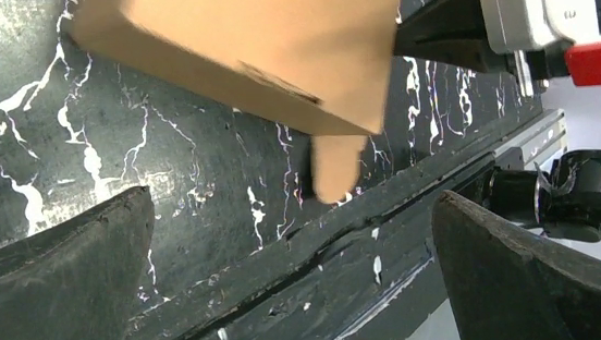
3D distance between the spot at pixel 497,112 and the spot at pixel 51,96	20.7 inches
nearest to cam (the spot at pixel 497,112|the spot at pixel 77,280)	the spot at pixel 77,280
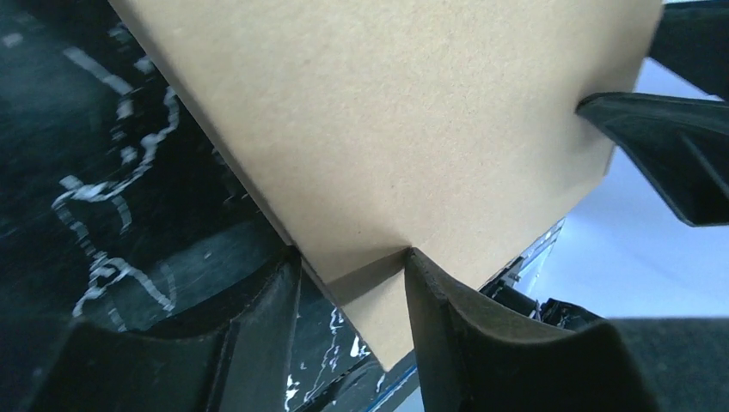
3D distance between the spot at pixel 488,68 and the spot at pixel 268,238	4.7 inches
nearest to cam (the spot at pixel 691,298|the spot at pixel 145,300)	the spot at pixel 145,300
